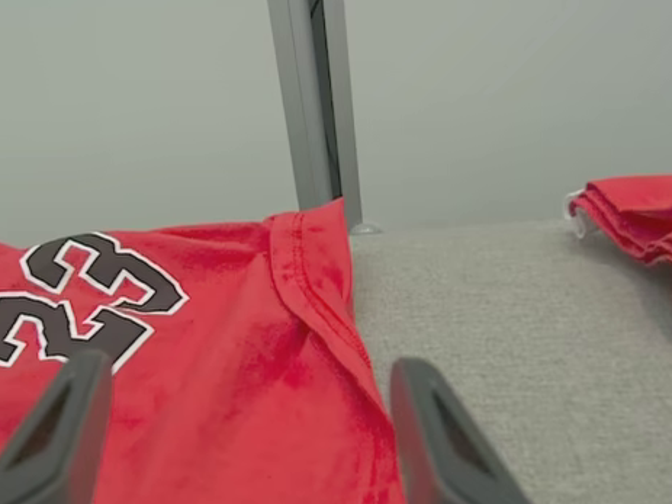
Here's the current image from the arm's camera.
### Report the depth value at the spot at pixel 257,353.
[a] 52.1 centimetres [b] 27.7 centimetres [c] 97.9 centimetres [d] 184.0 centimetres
b

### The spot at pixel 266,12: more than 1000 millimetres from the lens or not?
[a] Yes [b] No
b

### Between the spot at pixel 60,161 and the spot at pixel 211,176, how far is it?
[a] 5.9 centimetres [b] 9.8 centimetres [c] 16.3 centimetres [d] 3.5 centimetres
c

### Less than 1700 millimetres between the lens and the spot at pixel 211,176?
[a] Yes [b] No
a

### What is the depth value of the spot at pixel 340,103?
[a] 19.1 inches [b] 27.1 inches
b

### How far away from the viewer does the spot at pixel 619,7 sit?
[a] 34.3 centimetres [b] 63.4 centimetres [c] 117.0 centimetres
b

